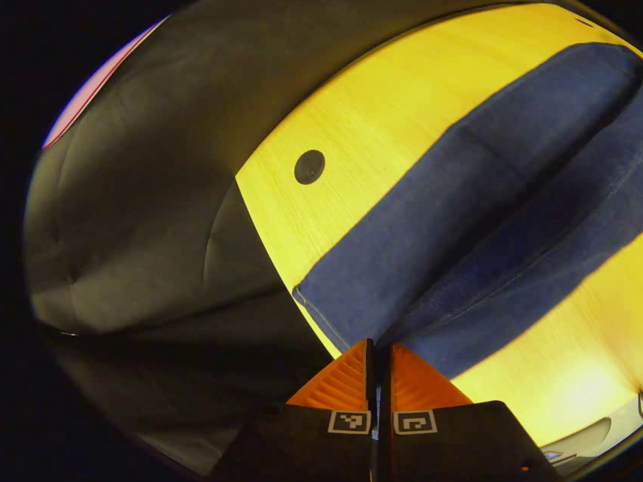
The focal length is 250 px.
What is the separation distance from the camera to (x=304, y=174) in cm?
32.4

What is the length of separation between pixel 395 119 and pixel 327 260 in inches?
8.42

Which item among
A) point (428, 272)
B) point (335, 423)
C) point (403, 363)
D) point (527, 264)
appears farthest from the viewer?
point (428, 272)

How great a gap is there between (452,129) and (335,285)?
0.787 ft

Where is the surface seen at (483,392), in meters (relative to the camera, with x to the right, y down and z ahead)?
(0.160, 0.189, 0.168)

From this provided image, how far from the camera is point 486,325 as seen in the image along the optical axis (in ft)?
0.560

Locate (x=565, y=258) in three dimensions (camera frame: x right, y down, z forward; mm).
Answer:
(214, 16, 133)

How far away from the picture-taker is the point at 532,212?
0.518 feet

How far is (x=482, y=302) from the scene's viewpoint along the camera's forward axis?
17.2cm

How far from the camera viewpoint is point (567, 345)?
0.405 feet

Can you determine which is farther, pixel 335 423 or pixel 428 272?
pixel 428 272

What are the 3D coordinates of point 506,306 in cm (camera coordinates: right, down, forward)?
(16.2, 6.7, 16.3)

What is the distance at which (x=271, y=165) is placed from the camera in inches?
14.67

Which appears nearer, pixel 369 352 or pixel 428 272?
pixel 369 352

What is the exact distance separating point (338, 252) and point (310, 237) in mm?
49

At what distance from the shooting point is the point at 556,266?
0.457ft

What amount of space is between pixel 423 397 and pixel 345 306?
0.188 m

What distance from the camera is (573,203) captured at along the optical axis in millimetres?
131

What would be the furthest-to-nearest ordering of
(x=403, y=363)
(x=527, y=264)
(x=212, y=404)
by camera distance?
1. (x=212, y=404)
2. (x=527, y=264)
3. (x=403, y=363)

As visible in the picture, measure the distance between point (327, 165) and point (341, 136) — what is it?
1.98 inches

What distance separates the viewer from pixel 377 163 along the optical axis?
0.860 ft

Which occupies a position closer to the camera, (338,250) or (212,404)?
(338,250)

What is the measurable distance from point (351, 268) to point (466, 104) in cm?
25.9
